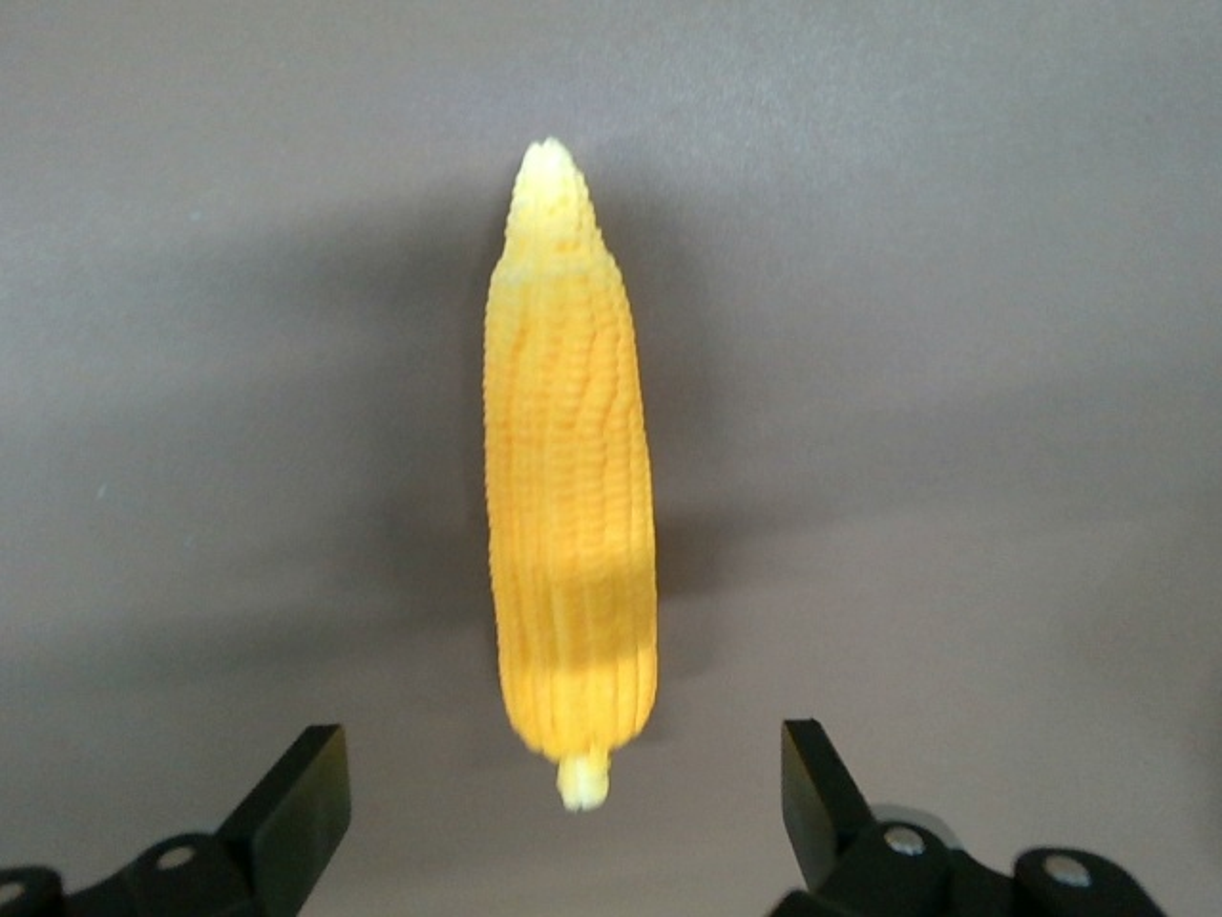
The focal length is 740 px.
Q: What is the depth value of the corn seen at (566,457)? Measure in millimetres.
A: About 207 mm.
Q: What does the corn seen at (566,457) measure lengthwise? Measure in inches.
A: About 8.4 in, I think.
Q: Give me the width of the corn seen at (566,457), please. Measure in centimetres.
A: It's about 4.8 cm across.
